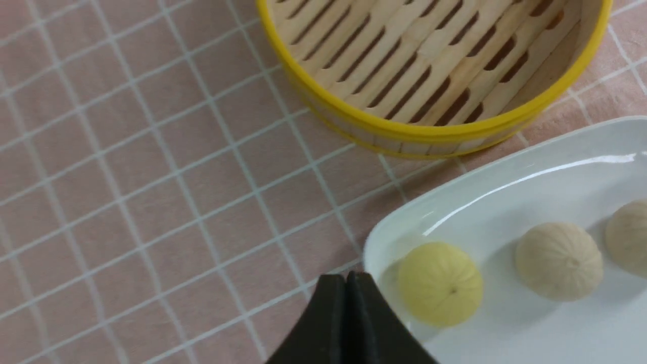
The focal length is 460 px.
Input: Let me know the depth of point (x=199, y=268).
Output: 0.347m.
Input: Would point (x=265, y=321) be more than 0.47m from the camera in this shot?
Output: No.
Input: 0.17m: is point (x=595, y=200) farther than that from the camera?
Output: Yes.
Input: How far into the scene is point (x=156, y=66), counting from the camera?
Output: 0.368m.
Input: please estimate depth for point (x=291, y=319)
Output: 0.335m.
Input: how far apart point (x=130, y=252) and point (x=265, y=321)
Output: 0.118m.
Input: Where along the depth axis is point (x=195, y=93), counting from the camera?
Output: 0.363m.
